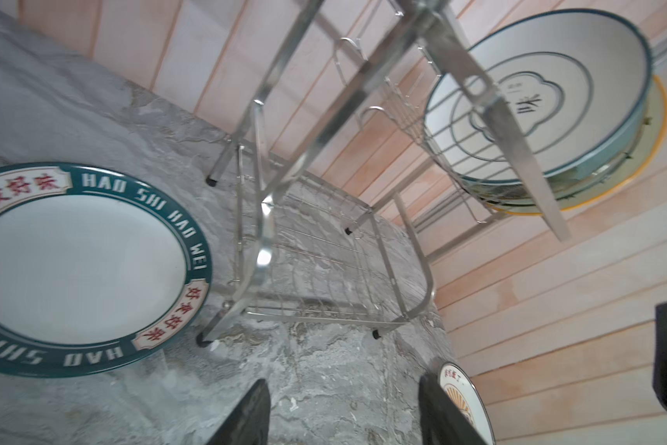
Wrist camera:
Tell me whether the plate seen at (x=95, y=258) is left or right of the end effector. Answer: The side of the gripper that the plate seen at (x=95, y=258) is on is the left.
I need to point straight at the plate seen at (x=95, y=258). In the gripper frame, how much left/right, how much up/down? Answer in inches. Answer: To center the plate seen at (x=95, y=258) on the tool axis, the gripper moves 9.6 inches to the left and 1.7 inches down.
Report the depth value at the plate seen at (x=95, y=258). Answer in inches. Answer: The z-distance from the camera to the plate seen at (x=95, y=258) is 10.1 inches.
